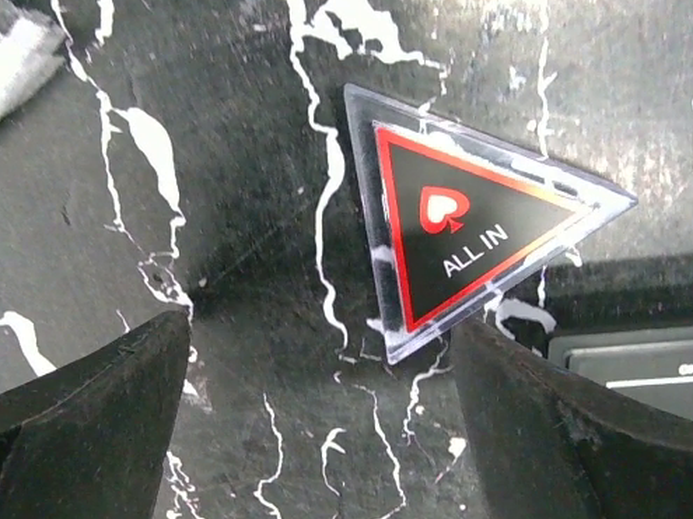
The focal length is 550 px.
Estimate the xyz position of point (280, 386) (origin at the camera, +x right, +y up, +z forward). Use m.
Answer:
(-0.020, -0.038, 0.162)

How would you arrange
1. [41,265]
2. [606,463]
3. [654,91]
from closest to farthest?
1. [606,463]
2. [654,91]
3. [41,265]

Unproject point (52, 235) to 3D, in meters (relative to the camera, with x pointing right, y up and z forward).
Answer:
(-0.079, 0.006, 0.144)

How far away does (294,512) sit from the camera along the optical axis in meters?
0.183

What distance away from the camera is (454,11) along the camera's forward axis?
12.0 cm

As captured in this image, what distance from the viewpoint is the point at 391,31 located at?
122 millimetres

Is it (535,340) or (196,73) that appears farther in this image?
(535,340)

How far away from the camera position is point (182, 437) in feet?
0.562

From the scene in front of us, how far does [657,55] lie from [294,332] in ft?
0.364

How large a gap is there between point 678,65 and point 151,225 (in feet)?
0.430

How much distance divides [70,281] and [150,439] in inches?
2.28

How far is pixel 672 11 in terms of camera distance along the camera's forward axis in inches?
4.70

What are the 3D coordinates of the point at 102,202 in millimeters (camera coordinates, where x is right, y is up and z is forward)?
(-63, 15, 140)

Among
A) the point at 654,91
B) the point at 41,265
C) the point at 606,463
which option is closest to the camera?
the point at 606,463

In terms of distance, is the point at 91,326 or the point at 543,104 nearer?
the point at 543,104

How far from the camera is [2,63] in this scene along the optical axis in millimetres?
112

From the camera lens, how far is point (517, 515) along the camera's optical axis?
100 mm

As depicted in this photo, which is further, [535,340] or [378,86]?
[535,340]

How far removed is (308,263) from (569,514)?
0.086m

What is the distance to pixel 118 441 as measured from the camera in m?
0.099

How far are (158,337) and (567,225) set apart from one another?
0.102 metres

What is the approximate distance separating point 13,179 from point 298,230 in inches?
2.96

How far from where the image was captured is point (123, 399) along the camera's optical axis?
0.101 metres
